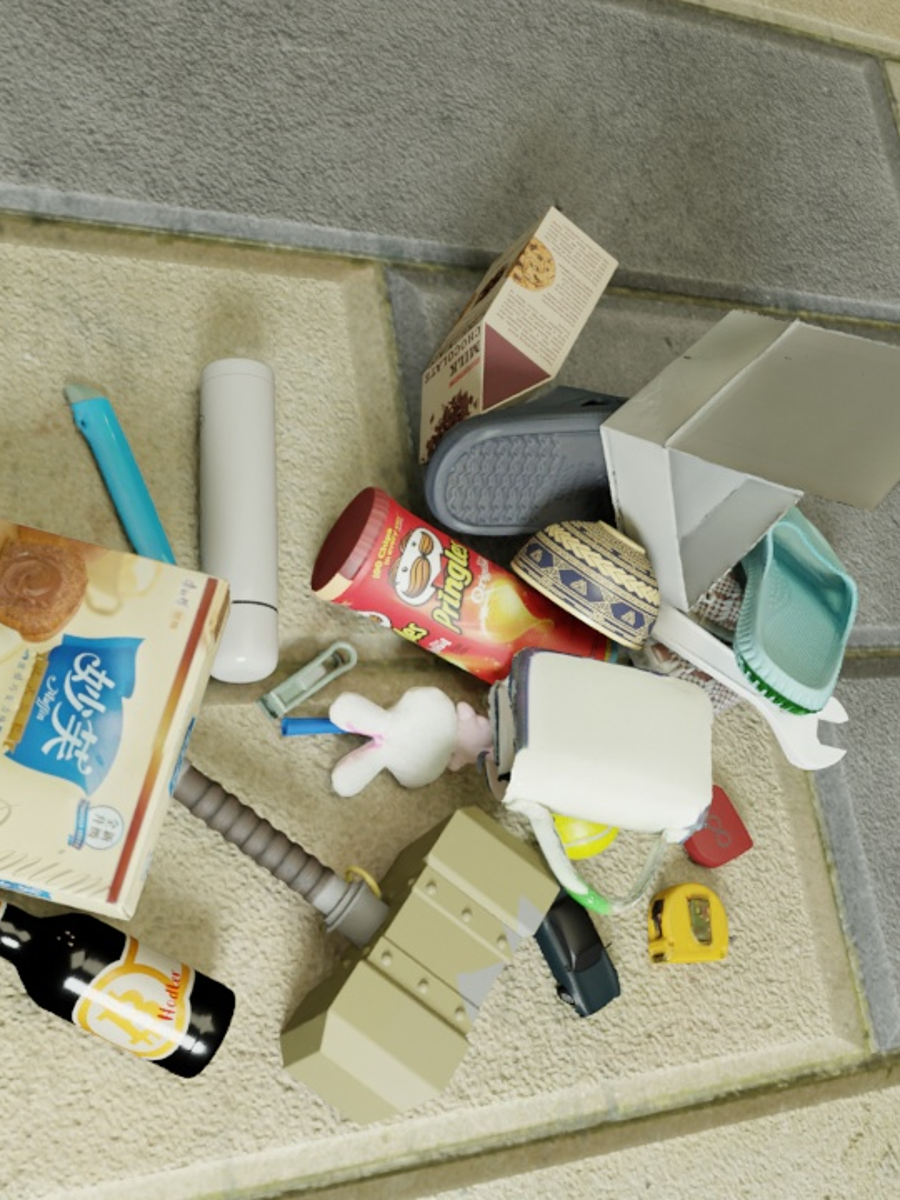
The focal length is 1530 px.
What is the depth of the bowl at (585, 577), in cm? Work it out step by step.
Edges: (529, 538), (655, 623)
Physical size ≈ 10.9 cm
Size in pixels = √((655 - 529)² + (623 - 538)²) = 152 px
Depth = focal length × physical size / size in pixels = 1530 × 10.9 / 152 = 109.7 cm
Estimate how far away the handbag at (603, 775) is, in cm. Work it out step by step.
Edges: (598, 661), (600, 914)
Physical size ≈ 17.0 cm
Size in pixels = √((600 - 598)² + (914 - 661)²) = 253 px
Depth = focal length × physical size / size in pixels = 1530 × 17.0 / 253 = 102.8 cm
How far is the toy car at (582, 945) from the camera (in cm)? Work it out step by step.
Edges: (554, 899), (604, 1008)
Physical size ≈ 8.5 cm
Size in pixels = √((604 - 554)² + (1008 - 899)²) = 120 px
Depth = focal length × physical size / size in pixels = 1530 × 8.5 / 120 = 108.4 cm
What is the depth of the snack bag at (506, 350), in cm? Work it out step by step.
Edges: (577, 225), (420, 462)
Physical size ≈ 22.1 cm
Size in pixels = √((577 - 420)² + (462 - 225)²) = 284 px
Depth = focal length × physical size / size in pixels = 1530 × 22.1 / 284 = 119.1 cm
